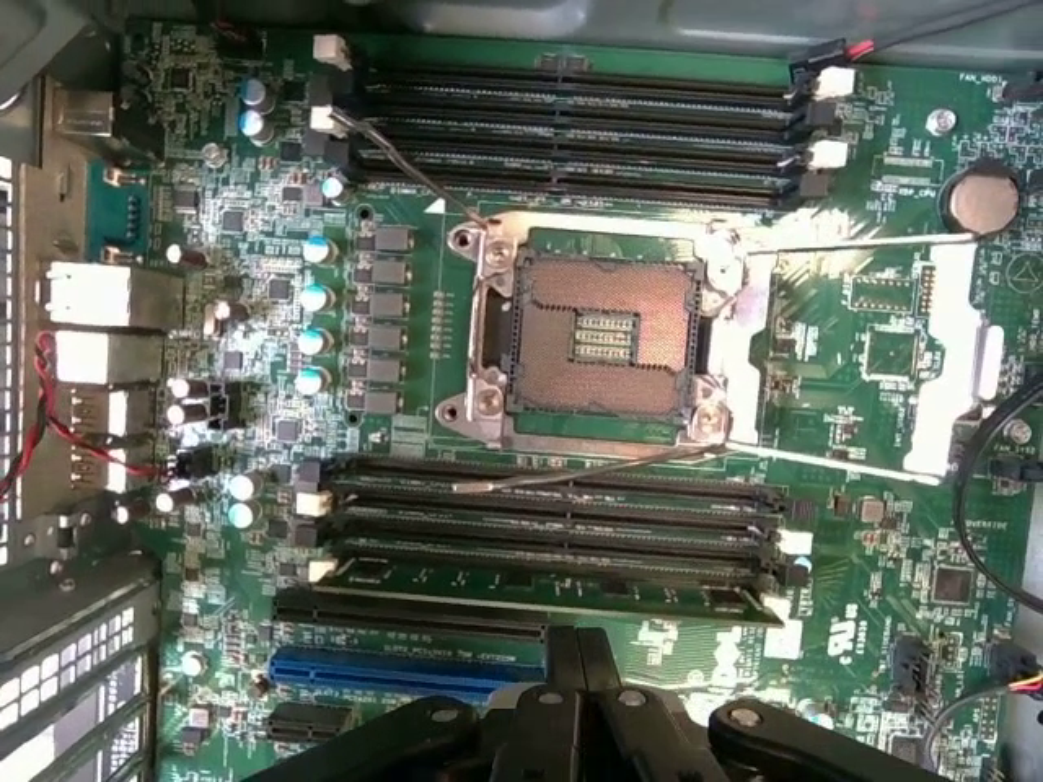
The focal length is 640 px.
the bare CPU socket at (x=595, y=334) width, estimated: 6 cm
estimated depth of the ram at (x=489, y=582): 20 cm
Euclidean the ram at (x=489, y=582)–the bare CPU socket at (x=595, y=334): 8 cm
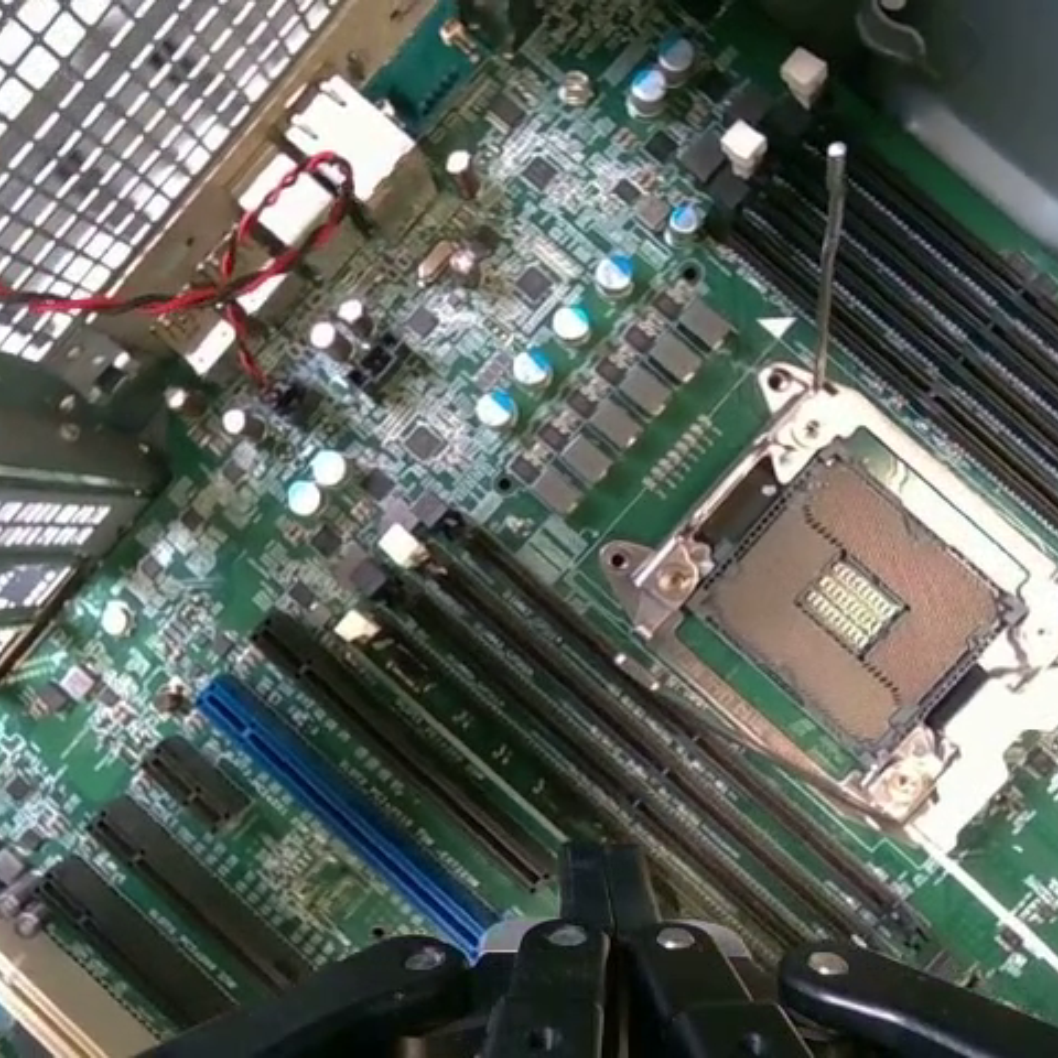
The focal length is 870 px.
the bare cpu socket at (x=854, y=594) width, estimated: 9 cm
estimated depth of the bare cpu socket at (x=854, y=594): 20 cm
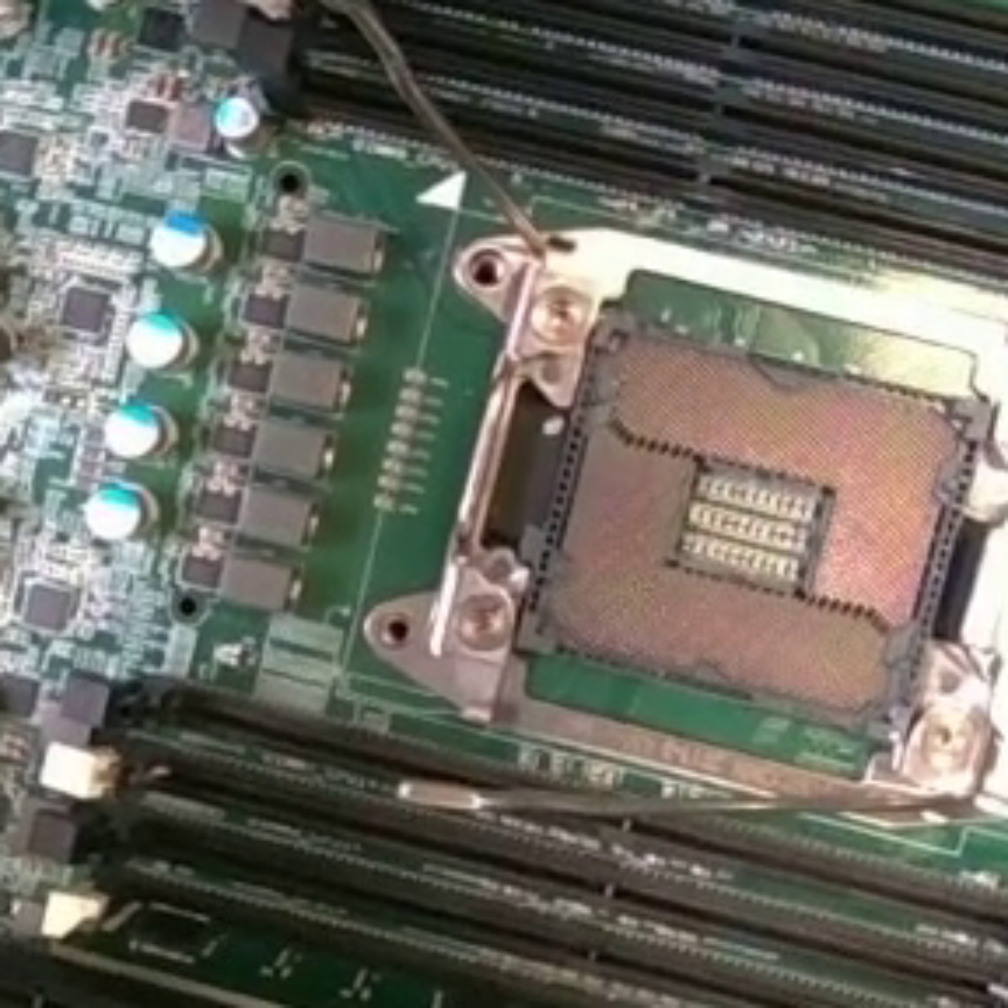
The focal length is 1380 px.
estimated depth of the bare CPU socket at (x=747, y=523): 21 cm
